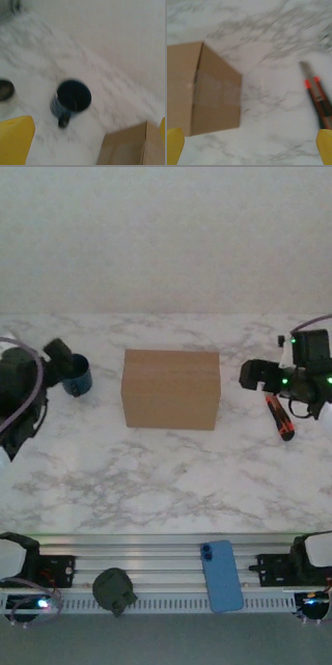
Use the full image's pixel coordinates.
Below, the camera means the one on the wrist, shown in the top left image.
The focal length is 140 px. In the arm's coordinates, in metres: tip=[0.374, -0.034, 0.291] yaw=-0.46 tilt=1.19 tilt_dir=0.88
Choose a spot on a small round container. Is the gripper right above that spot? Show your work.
Small round container: at (0, 92)
Spot straight below the gripper: (33, 156)
Gap right in the image ≈ -0.092 m
Gap up in the image ≈ 0.085 m
Image right, in the arm's axes = (cos(yaw), sin(yaw)) = (cos(-0.46), sin(-0.46)) = (0.896, -0.444)
Image up, in the arm's axes = (-sin(yaw), cos(yaw)) = (0.444, 0.896)
Move = gap right * image right + gap up * image up = -0.092 * (0.896, -0.444) + 0.085 * (0.444, 0.896) = (-0.045, 0.117) m
Goal = tip + move = (0.374, -0.034) + (-0.045, 0.117) = (0.329, 0.083) m
Distance to move = sqrt((-0.045)^2 + 0.117^2) = 0.125 m
Lined up (within 0.02 m)? 0.125 >= 0.02, so no
